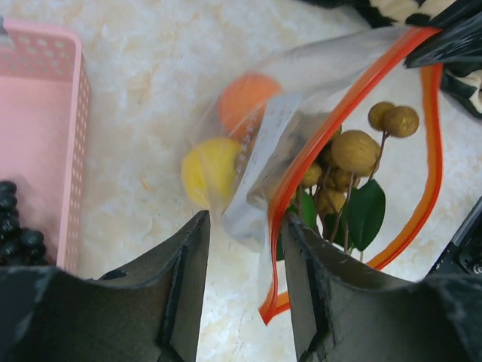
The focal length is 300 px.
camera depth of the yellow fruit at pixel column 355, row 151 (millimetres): 181
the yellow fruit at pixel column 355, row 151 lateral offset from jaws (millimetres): right: 67
